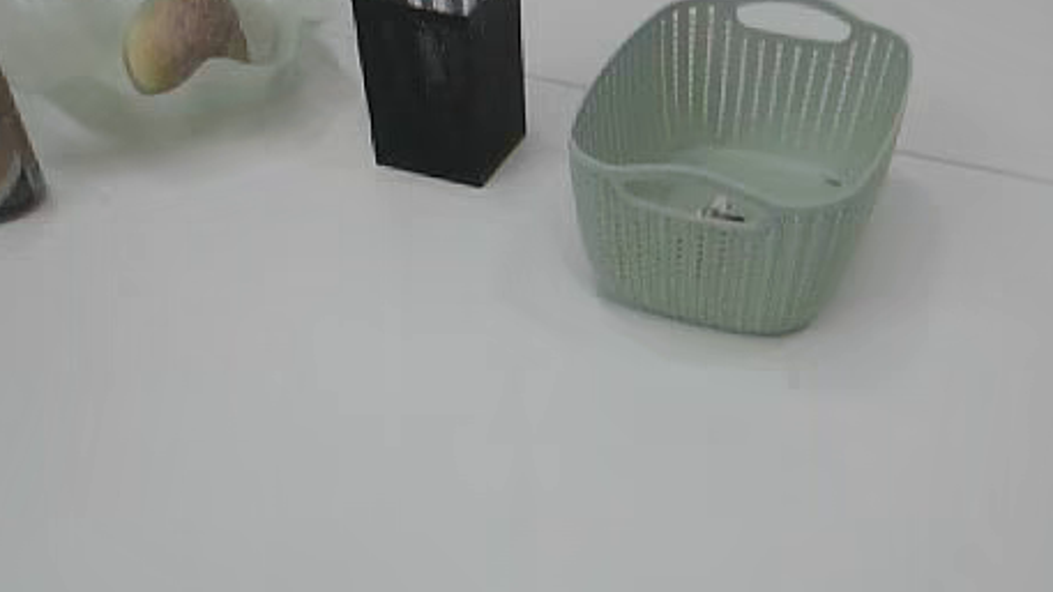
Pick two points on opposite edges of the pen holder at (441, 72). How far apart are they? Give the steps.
Actual size ≈ 9.3 cm
Opposite edges: (366, 78), (522, 70)
Size in pixels = √((522 − 366)² + (78 − 70)²) = 156 px
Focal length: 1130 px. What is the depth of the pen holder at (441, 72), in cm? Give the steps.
Depth = focal length × actual size ÷ size in pixels = 1130 × 9.3 ÷ 156 = 67.4 cm
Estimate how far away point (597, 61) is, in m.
0.808
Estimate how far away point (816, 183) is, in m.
0.698
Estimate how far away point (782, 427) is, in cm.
54.1
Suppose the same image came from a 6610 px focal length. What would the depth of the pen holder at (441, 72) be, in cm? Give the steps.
Depth = focal length × actual size ÷ size in pixels = 6610 × 9.3 ÷ 156 = 394.1 cm
